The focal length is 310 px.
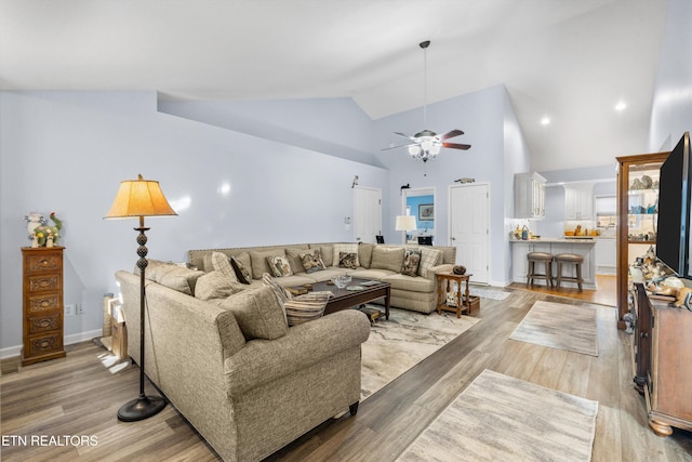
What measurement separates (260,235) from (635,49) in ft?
22.4

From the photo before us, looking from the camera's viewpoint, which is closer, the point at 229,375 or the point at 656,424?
the point at 229,375

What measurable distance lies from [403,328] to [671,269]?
2.46 meters

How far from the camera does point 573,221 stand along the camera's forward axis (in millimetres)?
9297

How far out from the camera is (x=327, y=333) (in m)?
1.80

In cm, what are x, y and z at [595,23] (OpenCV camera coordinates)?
(377, -314, 470)

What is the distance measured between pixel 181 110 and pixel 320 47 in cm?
238

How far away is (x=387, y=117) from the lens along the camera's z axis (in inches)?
317

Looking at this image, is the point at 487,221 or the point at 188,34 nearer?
the point at 188,34

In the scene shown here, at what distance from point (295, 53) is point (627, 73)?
19.5 feet

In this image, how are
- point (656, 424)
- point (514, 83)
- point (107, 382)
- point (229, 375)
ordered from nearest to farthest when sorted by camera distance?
point (229, 375) → point (656, 424) → point (107, 382) → point (514, 83)

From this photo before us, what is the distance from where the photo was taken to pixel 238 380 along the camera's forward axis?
55.7 inches

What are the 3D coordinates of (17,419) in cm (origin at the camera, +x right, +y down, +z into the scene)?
(-218, 125, 206)

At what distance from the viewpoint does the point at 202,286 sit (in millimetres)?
1965

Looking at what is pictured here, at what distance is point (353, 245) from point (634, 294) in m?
3.88

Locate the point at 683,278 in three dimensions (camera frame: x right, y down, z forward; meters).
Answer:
(2.26, 0.32, 2.08)

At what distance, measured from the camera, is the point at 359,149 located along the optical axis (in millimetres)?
7918

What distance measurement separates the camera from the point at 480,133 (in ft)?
21.8

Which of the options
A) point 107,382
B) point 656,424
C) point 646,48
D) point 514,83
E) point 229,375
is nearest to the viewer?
point 229,375

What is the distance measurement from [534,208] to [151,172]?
761 centimetres

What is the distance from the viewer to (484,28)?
4609mm

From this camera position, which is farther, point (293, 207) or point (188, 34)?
point (293, 207)

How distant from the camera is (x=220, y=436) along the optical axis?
5.18 ft
